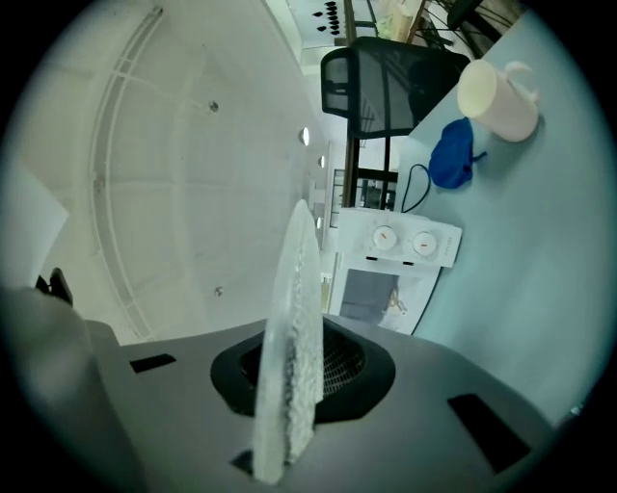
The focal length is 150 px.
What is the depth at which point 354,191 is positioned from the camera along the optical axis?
2.480 feet

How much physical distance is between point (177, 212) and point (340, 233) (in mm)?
2790

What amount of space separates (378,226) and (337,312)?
226 mm

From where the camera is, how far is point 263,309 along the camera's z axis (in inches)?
154.94

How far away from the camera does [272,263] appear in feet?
15.522

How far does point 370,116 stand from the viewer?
0.514 metres

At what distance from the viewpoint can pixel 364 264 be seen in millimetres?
290

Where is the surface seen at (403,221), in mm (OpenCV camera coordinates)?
(167, -37, 230)

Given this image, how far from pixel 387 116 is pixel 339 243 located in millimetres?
669

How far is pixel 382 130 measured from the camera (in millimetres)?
523

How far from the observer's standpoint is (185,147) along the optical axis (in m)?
1.752

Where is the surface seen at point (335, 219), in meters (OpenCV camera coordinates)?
(1.295, -1.191, 7.063)

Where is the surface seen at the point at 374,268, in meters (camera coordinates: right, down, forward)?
(0.138, 0.053, 0.289)

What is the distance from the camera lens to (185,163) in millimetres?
1843

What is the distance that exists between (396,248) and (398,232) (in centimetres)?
3.0

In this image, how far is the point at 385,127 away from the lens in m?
0.510

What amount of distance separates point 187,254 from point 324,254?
5.733m
